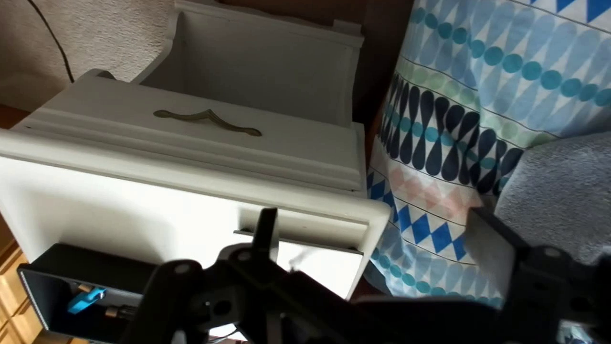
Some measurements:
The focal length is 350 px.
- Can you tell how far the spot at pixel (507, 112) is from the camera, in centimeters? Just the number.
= 35.9
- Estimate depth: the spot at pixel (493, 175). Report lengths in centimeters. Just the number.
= 40.4
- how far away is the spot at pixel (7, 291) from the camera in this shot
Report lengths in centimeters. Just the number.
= 80.6
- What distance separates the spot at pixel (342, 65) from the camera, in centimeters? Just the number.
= 85.8
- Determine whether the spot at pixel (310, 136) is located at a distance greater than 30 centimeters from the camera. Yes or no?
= yes
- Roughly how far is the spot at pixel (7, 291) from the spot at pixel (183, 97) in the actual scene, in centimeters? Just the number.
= 70.2
